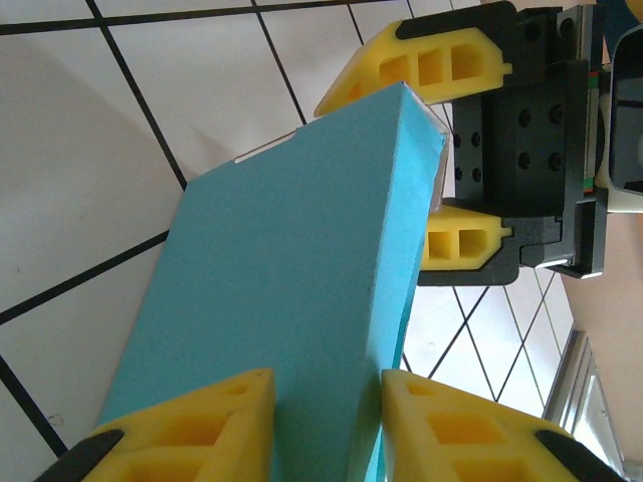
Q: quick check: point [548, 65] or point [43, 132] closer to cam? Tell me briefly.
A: Looks like point [548, 65].
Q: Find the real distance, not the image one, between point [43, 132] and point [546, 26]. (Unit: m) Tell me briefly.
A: approx 0.199 metres
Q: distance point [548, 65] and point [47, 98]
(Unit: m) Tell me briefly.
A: Close to 0.194 metres.
